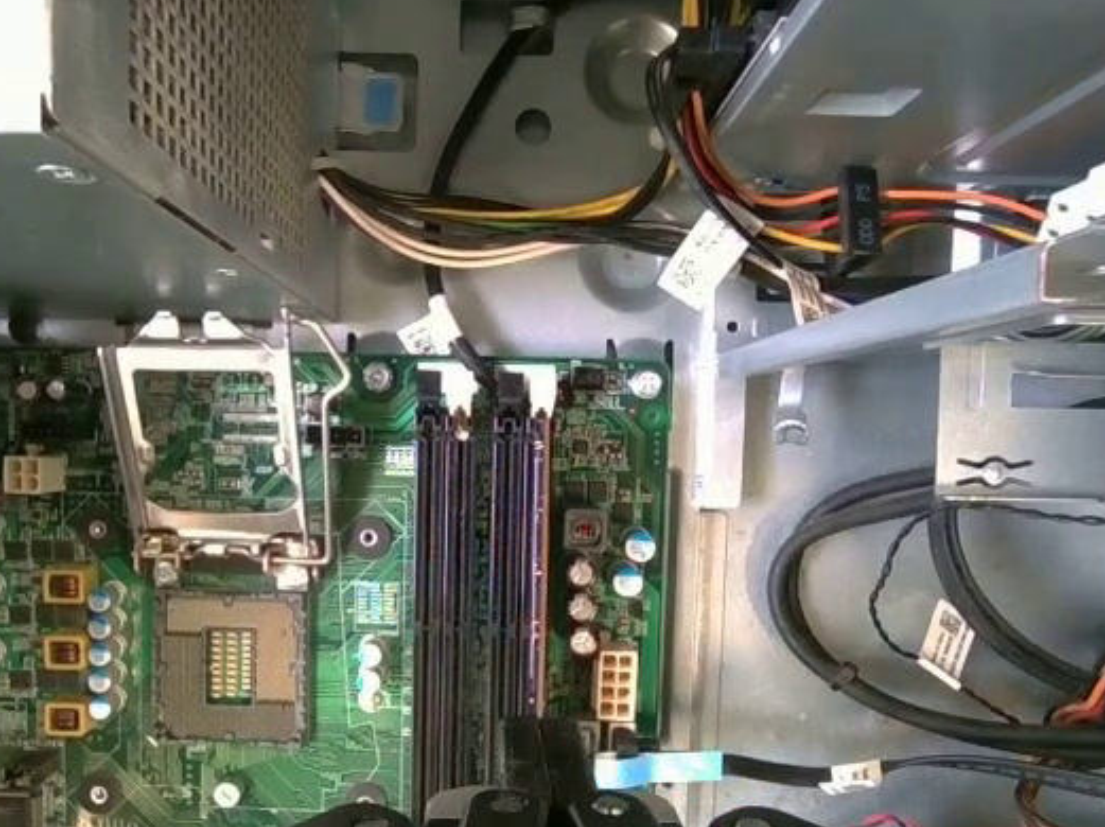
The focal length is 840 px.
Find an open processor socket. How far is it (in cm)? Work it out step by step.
Location: (230, 669)
Edge pixels: (157, 665), (303, 668)
Size in pixels = √((303 − 157)² + (668 − 665)²) = 146 px
Actual size ≈ 4.0 cm
Distance from the camera = focal length × actual size / size in pixels = 840 × 4.0 / 146 = 23.0 cm
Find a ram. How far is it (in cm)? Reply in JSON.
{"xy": [537, 560], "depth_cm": 20.1}
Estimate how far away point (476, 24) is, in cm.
22.9
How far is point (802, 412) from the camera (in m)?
0.216
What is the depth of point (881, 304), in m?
0.129
